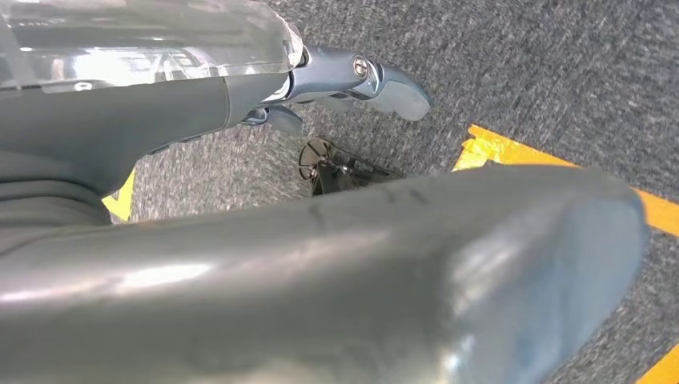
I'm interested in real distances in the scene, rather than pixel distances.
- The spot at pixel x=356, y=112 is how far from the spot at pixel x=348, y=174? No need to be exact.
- approximately 8 centimeters
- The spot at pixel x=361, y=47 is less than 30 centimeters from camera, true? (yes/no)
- no
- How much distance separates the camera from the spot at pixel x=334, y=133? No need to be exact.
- approximately 46 centimeters
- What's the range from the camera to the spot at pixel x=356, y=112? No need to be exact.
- approximately 44 centimeters
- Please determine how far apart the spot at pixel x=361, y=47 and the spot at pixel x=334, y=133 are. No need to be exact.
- approximately 11 centimeters
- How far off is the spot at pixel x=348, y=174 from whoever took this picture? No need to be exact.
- approximately 44 centimeters
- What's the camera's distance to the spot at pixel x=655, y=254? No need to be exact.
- approximately 38 centimeters
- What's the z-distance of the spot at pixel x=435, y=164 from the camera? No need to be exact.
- approximately 43 centimeters
